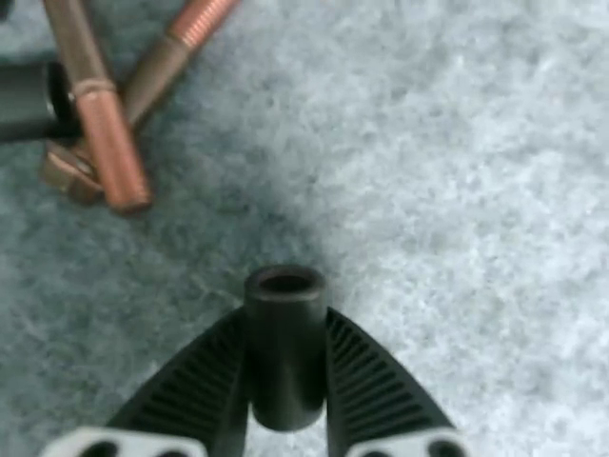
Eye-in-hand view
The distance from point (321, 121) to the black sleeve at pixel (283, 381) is 0.068 m.
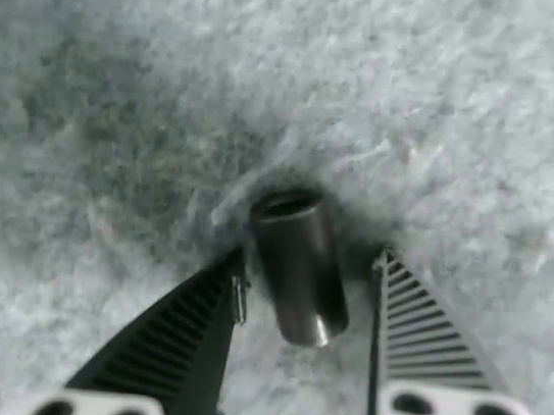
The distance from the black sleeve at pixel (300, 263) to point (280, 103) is 0.035 m.
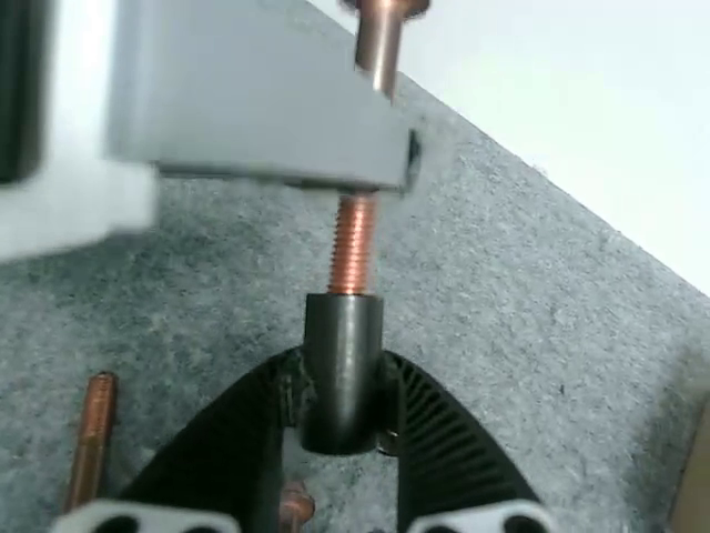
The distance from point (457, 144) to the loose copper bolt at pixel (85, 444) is 0.361 m.
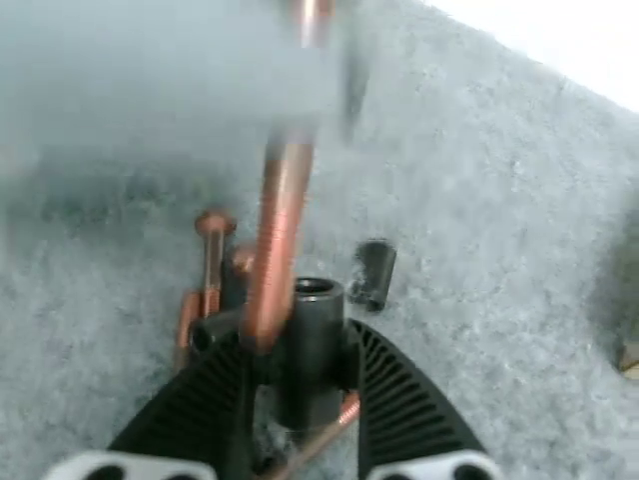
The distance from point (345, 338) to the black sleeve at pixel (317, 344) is 0.010 m.
